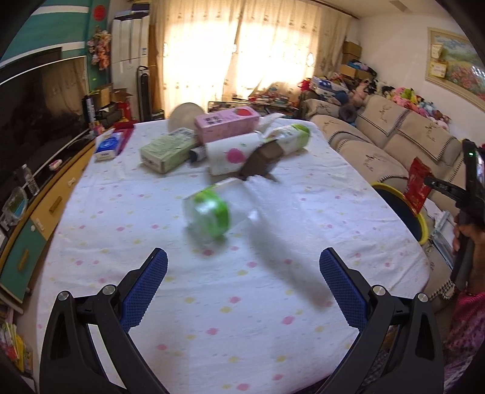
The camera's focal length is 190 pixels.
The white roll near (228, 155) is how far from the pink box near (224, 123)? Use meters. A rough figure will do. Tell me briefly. The pink box near (224, 123) and the white roll near (228, 155) are 0.09 meters apart.
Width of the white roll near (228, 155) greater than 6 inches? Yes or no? No.
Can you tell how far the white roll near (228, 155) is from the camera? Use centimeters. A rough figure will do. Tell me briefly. The white roll near (228, 155) is at a depth of 27 centimeters.
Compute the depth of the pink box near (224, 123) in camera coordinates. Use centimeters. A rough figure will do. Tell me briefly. In this image, the depth of the pink box near (224, 123) is roughly 32 centimeters.
